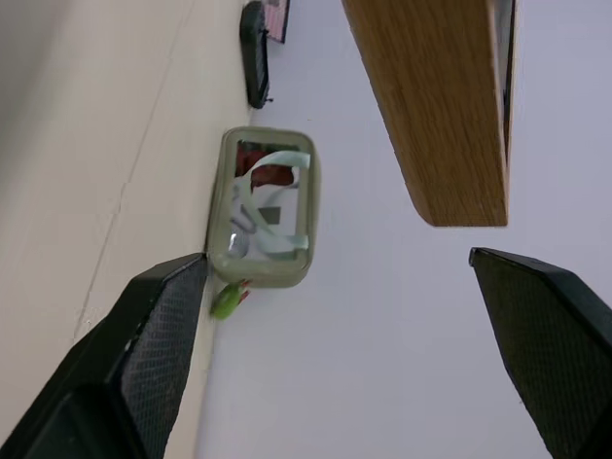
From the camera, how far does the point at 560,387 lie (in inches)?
2.73

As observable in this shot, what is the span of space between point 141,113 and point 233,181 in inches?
8.65

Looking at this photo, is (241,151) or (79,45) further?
(241,151)

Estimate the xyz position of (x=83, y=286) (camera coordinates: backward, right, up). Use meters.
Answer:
(-0.243, -0.143, -0.037)

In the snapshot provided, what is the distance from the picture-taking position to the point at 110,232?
0.897ft

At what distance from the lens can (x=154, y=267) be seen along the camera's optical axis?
0.277ft

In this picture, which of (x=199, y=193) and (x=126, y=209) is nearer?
(x=126, y=209)

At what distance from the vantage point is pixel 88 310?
0.250 meters

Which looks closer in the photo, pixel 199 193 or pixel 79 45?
pixel 79 45

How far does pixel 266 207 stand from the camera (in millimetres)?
590

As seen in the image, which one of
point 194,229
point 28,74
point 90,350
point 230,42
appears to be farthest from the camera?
point 230,42

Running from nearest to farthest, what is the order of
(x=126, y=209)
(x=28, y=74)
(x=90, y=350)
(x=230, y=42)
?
(x=90, y=350), (x=28, y=74), (x=126, y=209), (x=230, y=42)

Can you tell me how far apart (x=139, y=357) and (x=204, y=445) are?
552 mm

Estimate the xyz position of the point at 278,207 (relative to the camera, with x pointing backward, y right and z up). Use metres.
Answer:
(-0.587, -0.042, 0.033)

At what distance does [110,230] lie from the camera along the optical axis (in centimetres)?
27.3

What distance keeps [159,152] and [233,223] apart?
181 mm

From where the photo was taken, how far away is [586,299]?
0.068 metres

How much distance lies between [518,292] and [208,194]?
475 mm

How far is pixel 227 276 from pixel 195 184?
12.6cm

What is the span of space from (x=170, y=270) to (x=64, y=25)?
207 millimetres

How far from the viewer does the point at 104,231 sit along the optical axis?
26.4cm

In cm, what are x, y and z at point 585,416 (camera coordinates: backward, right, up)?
(-6.4, 4.7, -3.1)

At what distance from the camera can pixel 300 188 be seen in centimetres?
55.1
